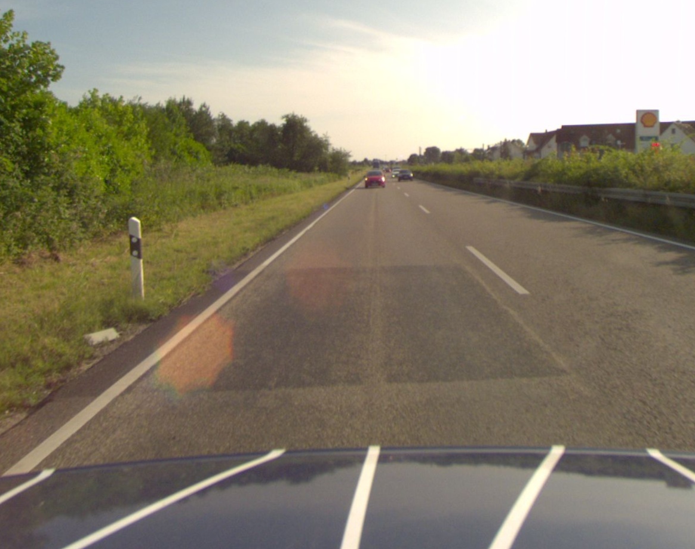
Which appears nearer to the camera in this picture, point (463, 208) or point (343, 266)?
point (343, 266)

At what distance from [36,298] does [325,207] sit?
55.1ft

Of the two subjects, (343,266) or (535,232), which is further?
(535,232)

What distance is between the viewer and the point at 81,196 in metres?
13.7

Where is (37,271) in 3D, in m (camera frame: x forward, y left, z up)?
(10.64, 5.76, 0.13)

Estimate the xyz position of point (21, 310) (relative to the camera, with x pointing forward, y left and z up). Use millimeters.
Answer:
(7782, 4368, -432)

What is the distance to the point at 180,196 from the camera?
1997cm

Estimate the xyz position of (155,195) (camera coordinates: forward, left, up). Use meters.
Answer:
(19.05, 6.61, 2.82)

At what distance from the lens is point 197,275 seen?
9126mm

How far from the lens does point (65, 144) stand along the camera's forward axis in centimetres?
1484

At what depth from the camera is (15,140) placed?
506 inches

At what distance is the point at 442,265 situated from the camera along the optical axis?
918cm

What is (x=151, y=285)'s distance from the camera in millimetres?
8879

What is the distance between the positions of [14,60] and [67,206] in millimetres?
4606

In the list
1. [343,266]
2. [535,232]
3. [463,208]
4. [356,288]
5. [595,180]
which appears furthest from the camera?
[463,208]

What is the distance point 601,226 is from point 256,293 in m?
9.16

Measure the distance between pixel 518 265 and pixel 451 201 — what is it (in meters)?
15.3

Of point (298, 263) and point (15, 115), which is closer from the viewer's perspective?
point (298, 263)

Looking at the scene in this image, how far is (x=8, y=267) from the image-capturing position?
10.4 meters

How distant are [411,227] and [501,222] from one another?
8.44ft

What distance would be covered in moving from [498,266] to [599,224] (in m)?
6.09

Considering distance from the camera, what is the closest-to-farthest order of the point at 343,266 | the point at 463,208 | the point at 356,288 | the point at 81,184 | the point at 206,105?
the point at 356,288 → the point at 343,266 → the point at 81,184 → the point at 463,208 → the point at 206,105

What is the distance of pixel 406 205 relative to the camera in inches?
901
